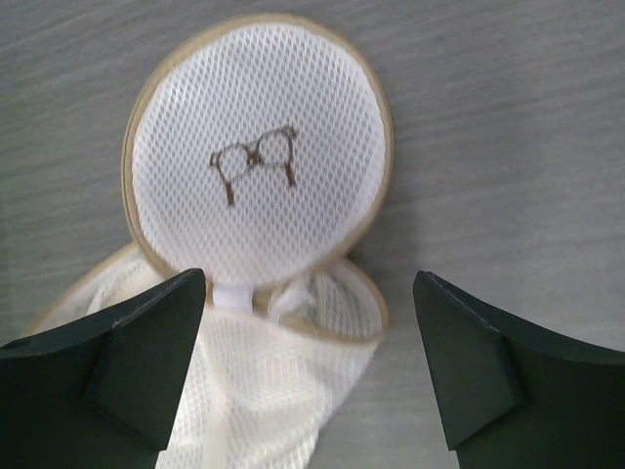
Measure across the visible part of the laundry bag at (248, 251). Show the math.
Actual span: about 18.7 cm
Opposite edges: (122, 192), (387, 316)
Apparent span = sqrt((387 - 122)^2 + (316 - 192)^2) = 293 px
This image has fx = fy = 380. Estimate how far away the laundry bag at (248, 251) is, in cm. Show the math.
Distance = focal length * actual span / apparent span = 380 * 18.7 / 293 = 24.3 cm
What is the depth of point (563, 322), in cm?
19.1
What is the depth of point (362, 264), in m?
0.215
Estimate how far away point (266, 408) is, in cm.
20.5
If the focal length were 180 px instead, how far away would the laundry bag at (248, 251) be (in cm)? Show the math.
Distance = focal length * actual span / apparent span = 180 * 18.7 / 293 = 11.5 cm
